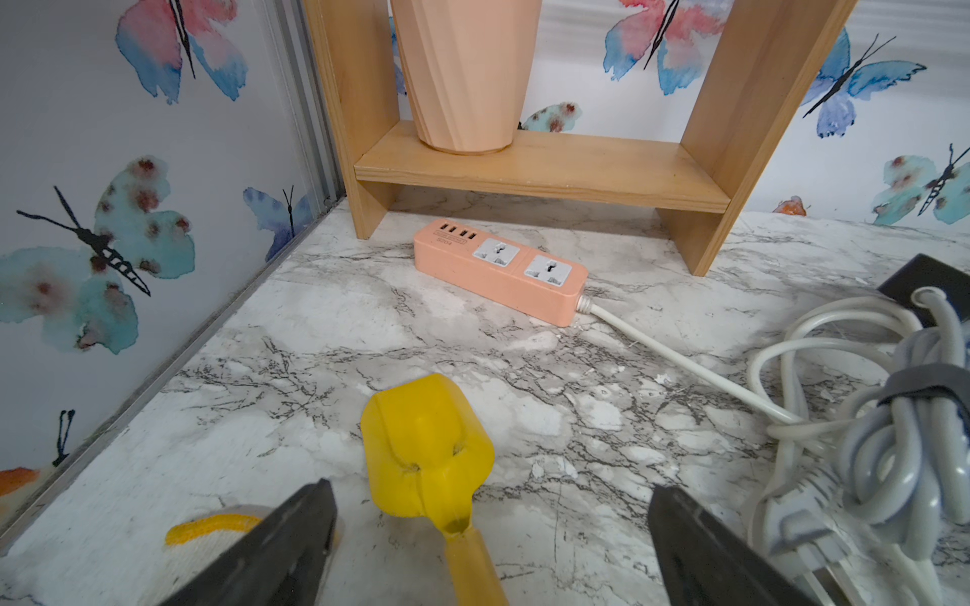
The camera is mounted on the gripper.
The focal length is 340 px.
How far apart are the jaw tips and the pink strip near [501, 270]?
The gap from the gripper tips to the pink strip near [501, 270] is around 20.5cm.
Can you tell me the distance from the gripper's fingers to the yellow scoop near [426, 457]?
Straight-line range from the fingertips to the yellow scoop near [426, 457]: 8.7cm.
